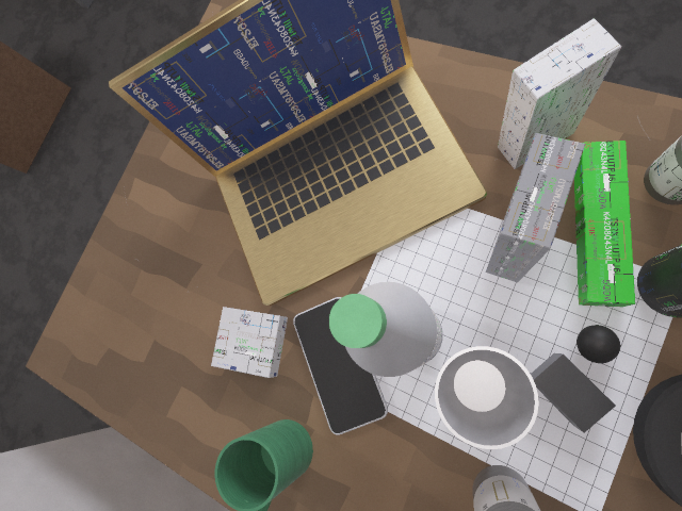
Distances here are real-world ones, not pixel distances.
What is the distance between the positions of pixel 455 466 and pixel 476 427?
0.287ft

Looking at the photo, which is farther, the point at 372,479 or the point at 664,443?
the point at 372,479

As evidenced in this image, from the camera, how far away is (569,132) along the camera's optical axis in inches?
19.95

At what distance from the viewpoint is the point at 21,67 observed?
154.9 cm

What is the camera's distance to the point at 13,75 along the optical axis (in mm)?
1535

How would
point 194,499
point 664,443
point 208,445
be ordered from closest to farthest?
point 664,443, point 208,445, point 194,499

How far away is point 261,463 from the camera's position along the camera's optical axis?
52.6cm

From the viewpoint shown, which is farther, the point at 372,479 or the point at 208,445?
the point at 208,445

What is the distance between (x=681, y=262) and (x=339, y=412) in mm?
379

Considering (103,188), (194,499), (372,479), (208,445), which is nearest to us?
(372,479)

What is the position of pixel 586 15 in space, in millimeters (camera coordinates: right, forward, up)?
(717, 1248, 702)

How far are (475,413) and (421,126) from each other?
357 millimetres

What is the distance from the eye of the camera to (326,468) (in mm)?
515

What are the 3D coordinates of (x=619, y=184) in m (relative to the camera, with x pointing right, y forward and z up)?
(0.300, 0.460, 0.076)

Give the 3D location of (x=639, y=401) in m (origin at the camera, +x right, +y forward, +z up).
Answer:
(0.313, 0.447, -0.153)

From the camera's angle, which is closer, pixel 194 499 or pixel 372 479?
pixel 372 479

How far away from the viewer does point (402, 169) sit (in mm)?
554

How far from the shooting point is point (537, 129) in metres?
0.443

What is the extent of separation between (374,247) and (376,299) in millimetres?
240

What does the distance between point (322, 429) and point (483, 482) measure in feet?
0.630

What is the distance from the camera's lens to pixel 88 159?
1.636m

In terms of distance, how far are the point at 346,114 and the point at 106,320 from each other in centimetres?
46.7

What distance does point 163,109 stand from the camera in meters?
0.499
